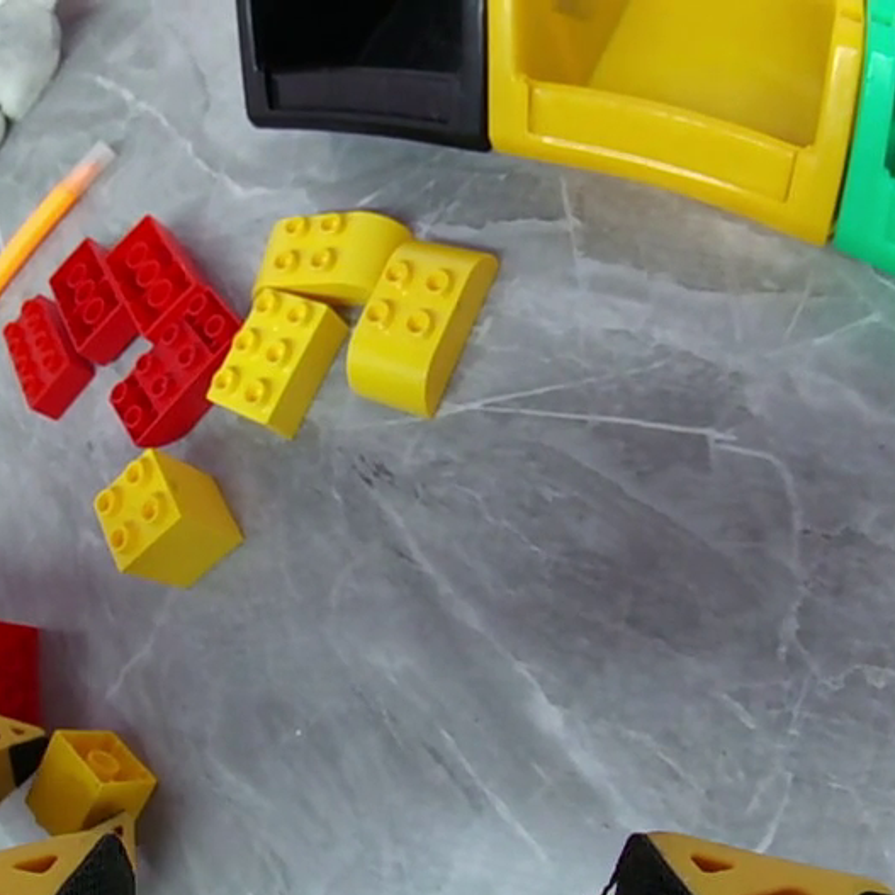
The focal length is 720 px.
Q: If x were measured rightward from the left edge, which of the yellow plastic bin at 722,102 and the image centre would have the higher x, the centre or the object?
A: the object
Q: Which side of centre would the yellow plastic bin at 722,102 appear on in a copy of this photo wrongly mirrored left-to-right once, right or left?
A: left
